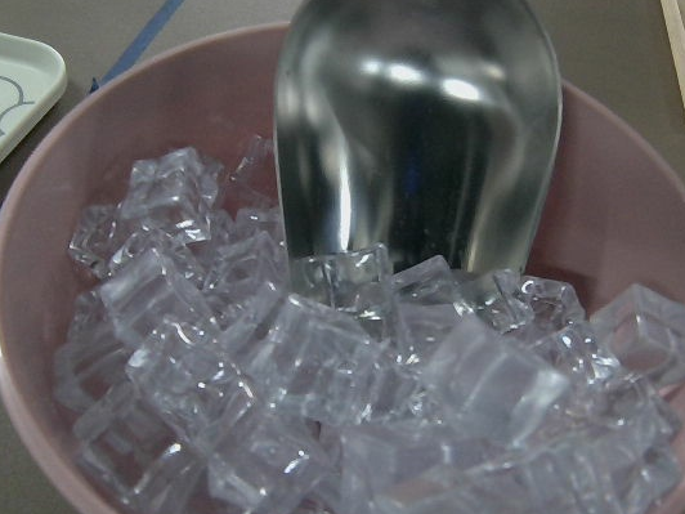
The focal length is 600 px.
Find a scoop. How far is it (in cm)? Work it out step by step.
Position in the image: (419, 80)
Endpoints: (276, 105), (560, 115)
Size in the image = √((560 - 276)² + (115 - 105)²) = 284 px
Real size ≈ 9.8 cm
Distance from the camera = focal length × real size / size in the image = 600 × 9.8 / 284 = 20.7 cm
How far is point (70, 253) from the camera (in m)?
0.186
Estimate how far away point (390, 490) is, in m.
0.128
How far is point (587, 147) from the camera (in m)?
0.214
